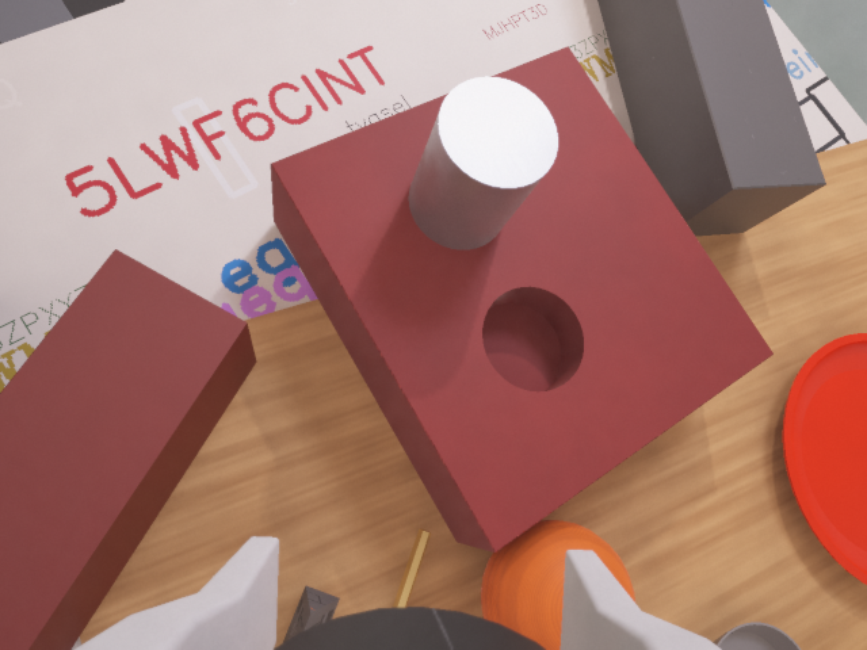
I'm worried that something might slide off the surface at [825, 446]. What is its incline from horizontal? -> About 0°
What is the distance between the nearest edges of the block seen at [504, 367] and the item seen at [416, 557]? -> About 1 cm
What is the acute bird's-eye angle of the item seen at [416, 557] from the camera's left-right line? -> About 70°
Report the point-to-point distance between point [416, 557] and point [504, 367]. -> About 10 cm
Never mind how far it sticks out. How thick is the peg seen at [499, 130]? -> About 5 cm
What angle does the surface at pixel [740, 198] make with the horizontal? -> About 90°
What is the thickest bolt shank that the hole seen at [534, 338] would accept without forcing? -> About 5 cm
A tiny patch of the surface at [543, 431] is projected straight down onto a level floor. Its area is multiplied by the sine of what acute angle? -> About 90°
